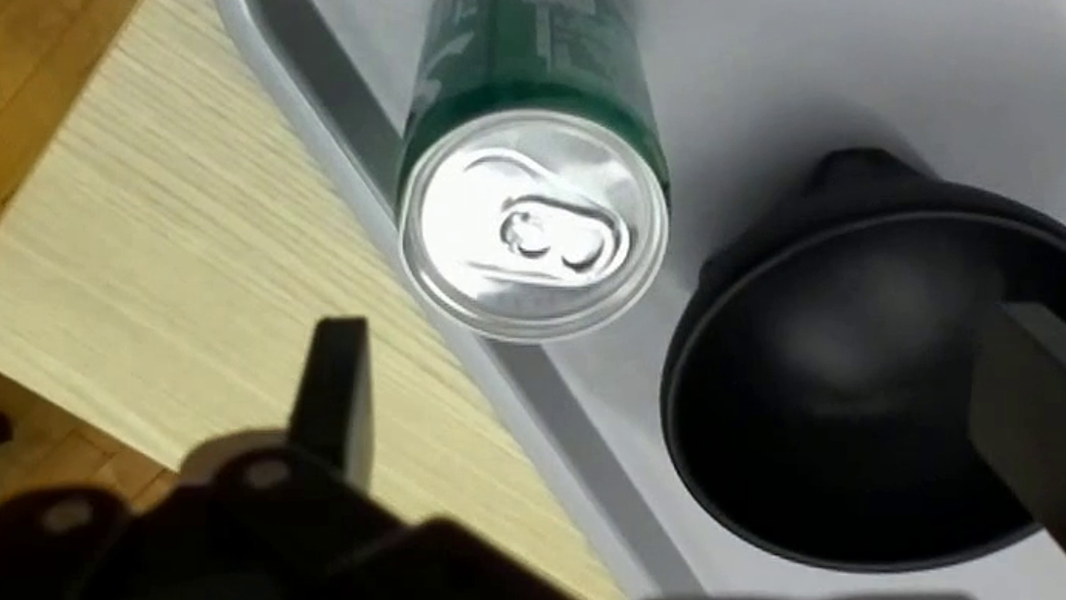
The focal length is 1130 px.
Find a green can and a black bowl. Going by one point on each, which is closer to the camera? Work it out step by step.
Green can: pixel (531, 175), depth ~ 21.7 cm
Black bowl: pixel (826, 344), depth ~ 33.8 cm
Comparison: 21.7 < 33.8
Closer to the camera: green can
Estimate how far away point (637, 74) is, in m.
0.253
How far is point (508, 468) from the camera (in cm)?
39.9
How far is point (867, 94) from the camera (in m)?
0.316
